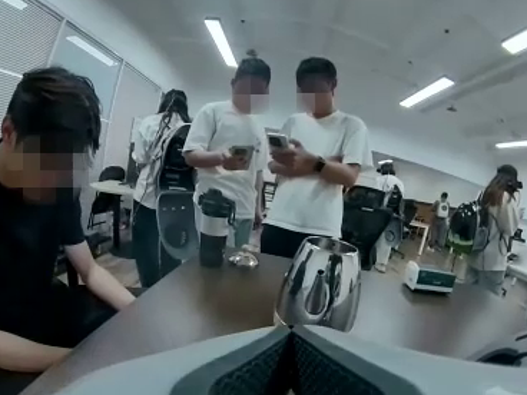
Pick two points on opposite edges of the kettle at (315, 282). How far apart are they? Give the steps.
True size ~ 13.5 cm
Opposite edges: (284, 279), (359, 287)
Apparent size = sqrt((359 - 284)**2 + (287 - 279)**2) = 75 px
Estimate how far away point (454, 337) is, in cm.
42.2
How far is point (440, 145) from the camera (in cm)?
450.5
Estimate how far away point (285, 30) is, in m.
3.118
